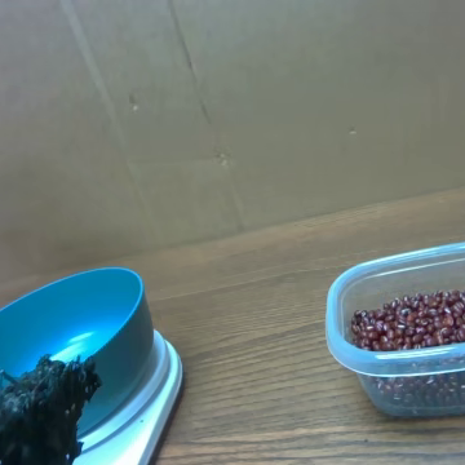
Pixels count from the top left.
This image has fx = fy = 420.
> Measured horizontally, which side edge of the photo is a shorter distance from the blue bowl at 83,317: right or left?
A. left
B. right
A
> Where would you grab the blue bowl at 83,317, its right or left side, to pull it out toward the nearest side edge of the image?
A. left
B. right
A
